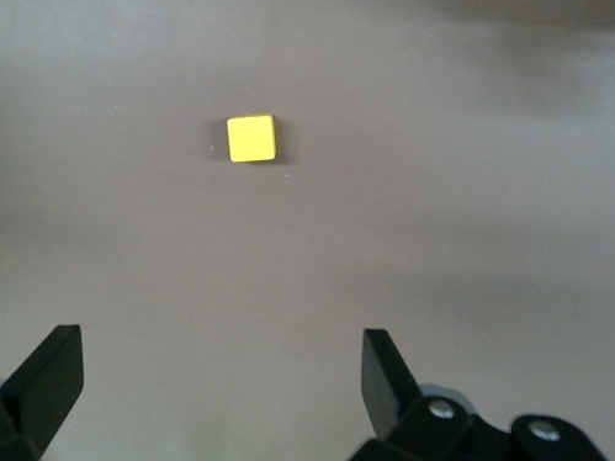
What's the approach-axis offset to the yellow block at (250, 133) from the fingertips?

38.3 centimeters

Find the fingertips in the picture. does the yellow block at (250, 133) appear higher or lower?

higher

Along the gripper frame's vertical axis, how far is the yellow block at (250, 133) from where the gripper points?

5.3 centimeters up

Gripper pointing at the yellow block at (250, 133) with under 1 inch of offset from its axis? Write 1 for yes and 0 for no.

0

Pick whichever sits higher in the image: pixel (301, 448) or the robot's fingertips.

the robot's fingertips

